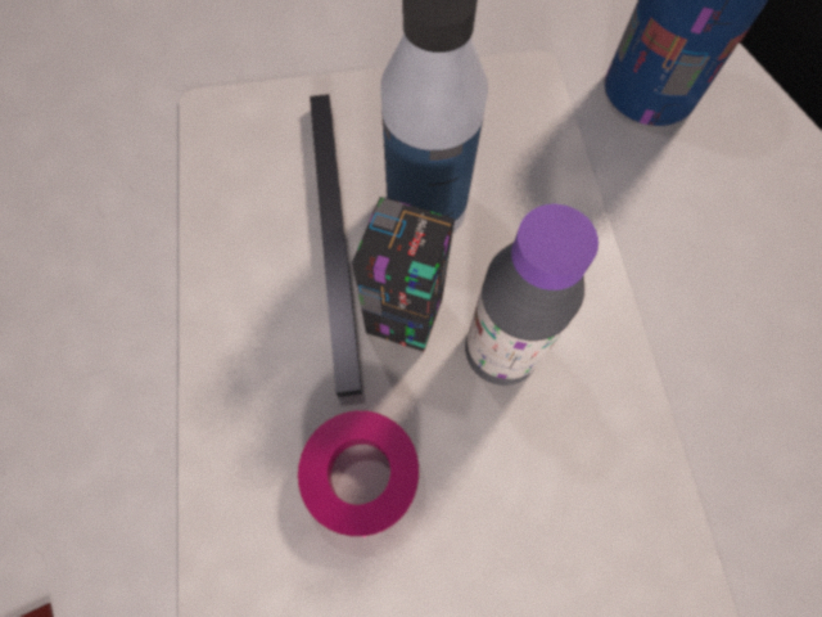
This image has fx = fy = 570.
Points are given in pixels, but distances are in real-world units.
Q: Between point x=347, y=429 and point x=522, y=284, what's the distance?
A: approximately 12.7 cm
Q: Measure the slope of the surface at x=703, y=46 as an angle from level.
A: approximately 90 deg
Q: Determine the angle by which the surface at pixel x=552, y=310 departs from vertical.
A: approximately 18 deg
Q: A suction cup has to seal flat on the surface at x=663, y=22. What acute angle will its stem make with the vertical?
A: approximately 90 deg
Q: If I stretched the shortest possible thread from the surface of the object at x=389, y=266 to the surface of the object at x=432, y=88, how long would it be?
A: approximately 3.3 cm
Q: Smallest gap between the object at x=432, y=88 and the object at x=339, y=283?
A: approximately 2.8 cm
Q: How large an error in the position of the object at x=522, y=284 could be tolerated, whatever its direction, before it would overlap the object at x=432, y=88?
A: approximately 5.8 cm
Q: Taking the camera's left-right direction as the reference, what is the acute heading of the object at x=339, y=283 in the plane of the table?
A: approximately 82 deg
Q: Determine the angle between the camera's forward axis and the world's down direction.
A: approximately 22 deg
